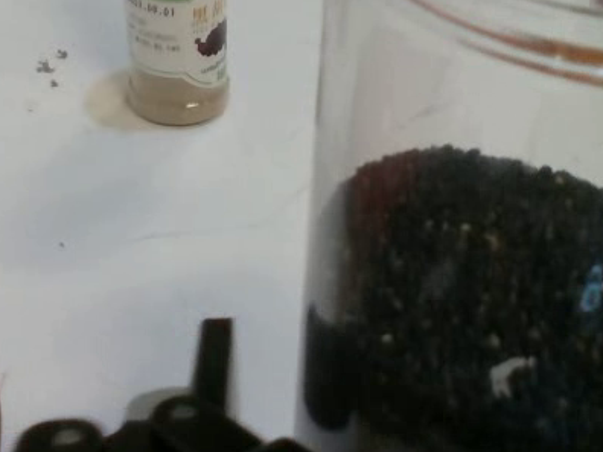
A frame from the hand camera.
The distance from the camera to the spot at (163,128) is thirteen inches.
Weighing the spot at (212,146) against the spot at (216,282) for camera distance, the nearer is the spot at (216,282).
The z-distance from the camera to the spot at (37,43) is fifteen inches.
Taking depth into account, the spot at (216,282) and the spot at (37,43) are six inches apart.
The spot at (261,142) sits thirteen inches from the camera.
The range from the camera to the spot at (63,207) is twelve inches.
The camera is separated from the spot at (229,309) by eleven inches.
